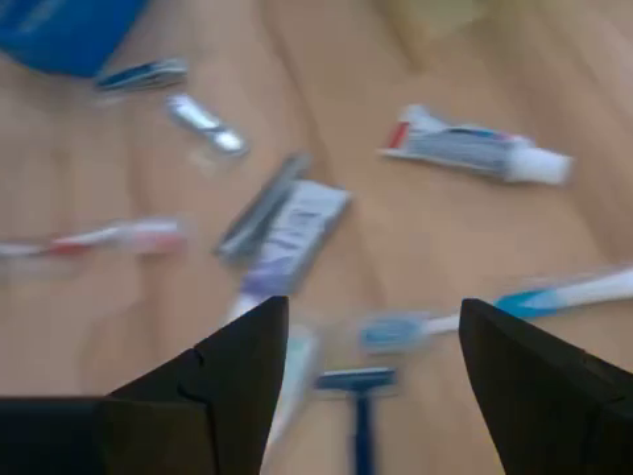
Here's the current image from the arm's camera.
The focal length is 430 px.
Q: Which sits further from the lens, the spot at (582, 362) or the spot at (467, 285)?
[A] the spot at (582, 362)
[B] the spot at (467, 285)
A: B
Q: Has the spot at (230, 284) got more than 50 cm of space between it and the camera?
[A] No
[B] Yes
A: A
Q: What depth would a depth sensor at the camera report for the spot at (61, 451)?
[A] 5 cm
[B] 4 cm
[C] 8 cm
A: B
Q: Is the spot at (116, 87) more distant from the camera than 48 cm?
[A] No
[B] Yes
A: A
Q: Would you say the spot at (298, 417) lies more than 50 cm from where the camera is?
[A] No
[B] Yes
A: A
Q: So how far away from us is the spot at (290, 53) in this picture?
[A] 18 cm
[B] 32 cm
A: B
